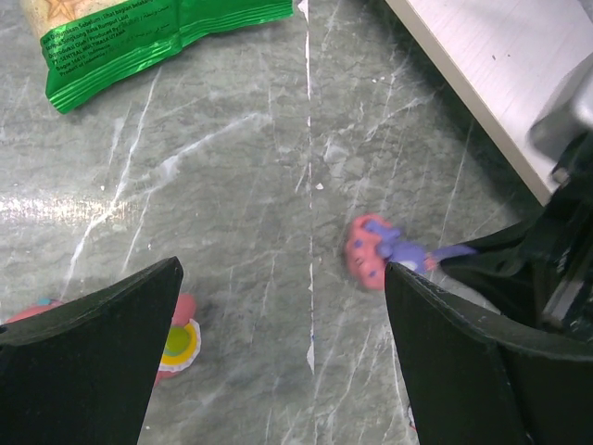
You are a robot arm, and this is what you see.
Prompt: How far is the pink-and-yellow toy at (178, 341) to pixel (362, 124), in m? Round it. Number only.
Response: 0.24

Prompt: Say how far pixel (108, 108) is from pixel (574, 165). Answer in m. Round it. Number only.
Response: 0.27

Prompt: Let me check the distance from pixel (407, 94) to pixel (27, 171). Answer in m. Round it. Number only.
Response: 0.32

